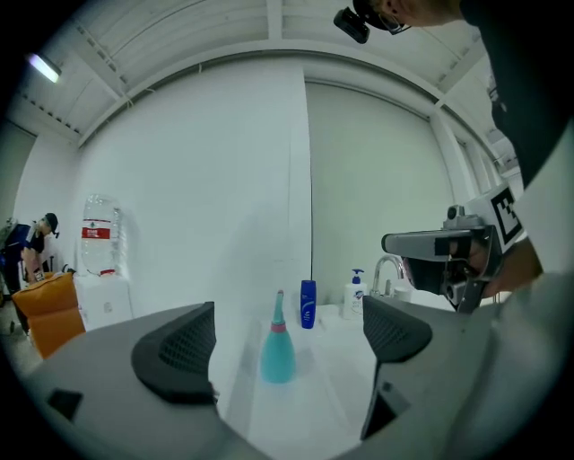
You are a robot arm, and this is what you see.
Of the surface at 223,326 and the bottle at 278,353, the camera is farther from the surface at 223,326.
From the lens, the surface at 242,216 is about 0.541 m away.
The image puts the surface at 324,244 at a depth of 0.681 m.
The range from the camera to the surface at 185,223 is 0.529 m.
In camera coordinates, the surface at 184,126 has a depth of 0.589 m.
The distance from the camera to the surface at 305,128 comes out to 0.598 m.
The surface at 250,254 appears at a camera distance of 0.527 m.
